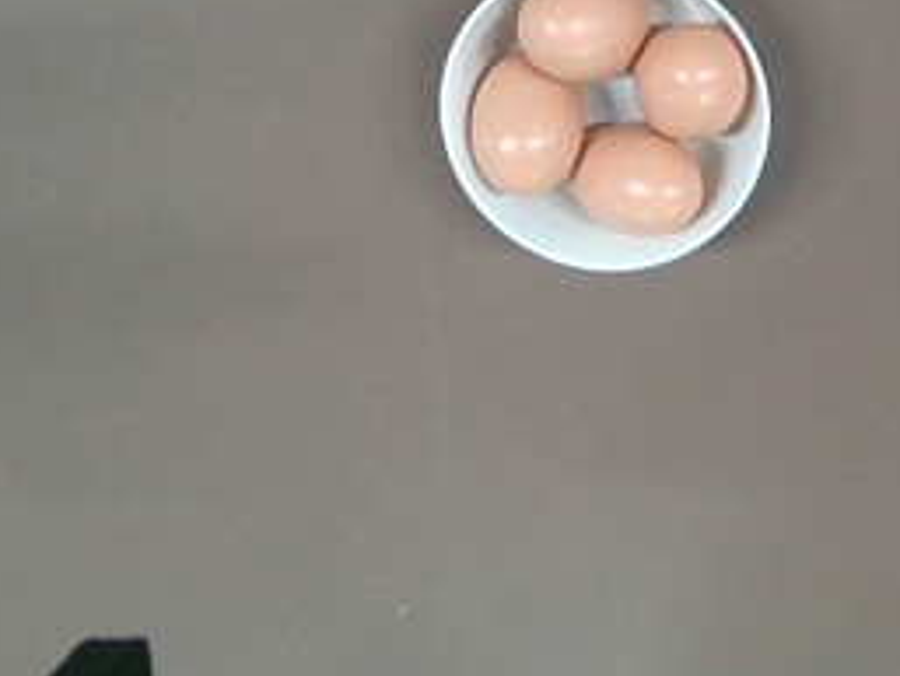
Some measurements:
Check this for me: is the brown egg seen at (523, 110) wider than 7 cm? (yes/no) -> no
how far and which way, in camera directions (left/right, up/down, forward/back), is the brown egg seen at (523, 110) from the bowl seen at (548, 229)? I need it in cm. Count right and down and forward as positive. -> (-0.7, -4.4, -2.5)
